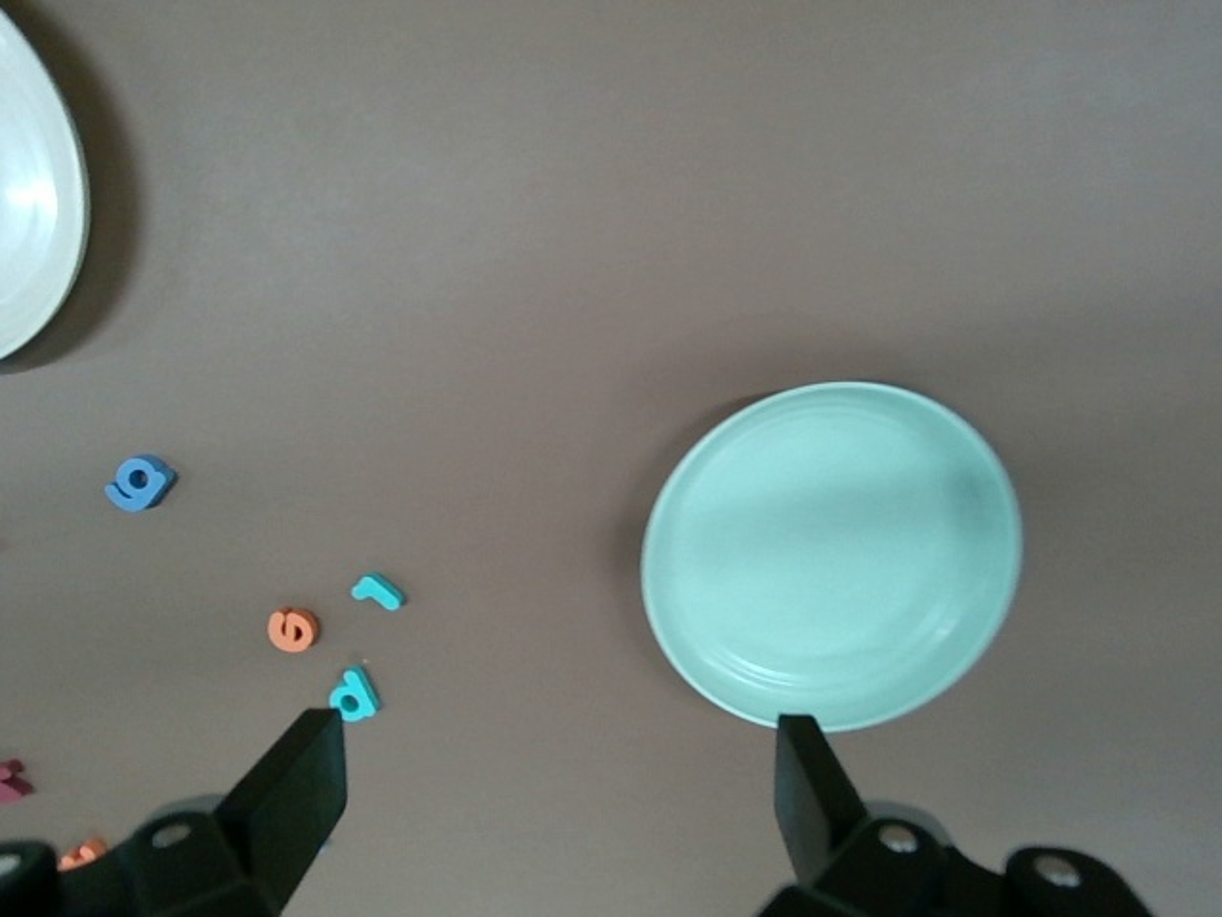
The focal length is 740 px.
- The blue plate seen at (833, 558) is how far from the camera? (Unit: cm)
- 41.0cm.
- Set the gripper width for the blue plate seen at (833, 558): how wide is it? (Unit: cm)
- 19.8cm.
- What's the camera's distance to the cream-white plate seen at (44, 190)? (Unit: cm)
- 35.9cm.
